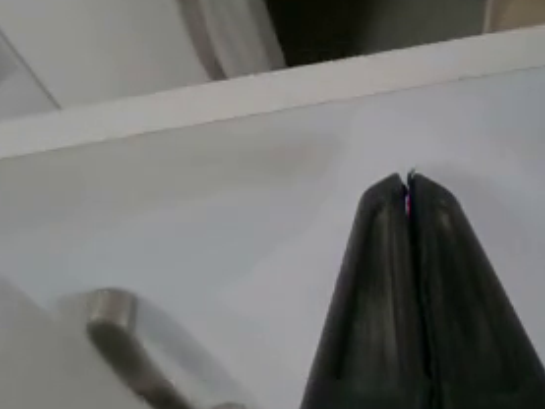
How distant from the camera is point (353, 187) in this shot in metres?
0.178

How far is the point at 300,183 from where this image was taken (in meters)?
0.180

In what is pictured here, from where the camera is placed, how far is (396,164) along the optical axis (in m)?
0.169

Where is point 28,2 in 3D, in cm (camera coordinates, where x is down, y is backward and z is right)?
(-12.1, -41.4, -14.5)

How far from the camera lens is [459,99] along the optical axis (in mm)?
150

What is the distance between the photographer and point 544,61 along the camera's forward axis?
5.61 inches

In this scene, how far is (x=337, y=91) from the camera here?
156mm

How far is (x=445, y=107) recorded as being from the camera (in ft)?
0.501

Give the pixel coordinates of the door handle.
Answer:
(160, 364)

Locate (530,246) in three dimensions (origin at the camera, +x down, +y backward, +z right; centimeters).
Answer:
(1.3, -19.2, 8.1)

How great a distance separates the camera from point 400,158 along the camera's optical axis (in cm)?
16.7

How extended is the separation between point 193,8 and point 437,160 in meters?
0.190
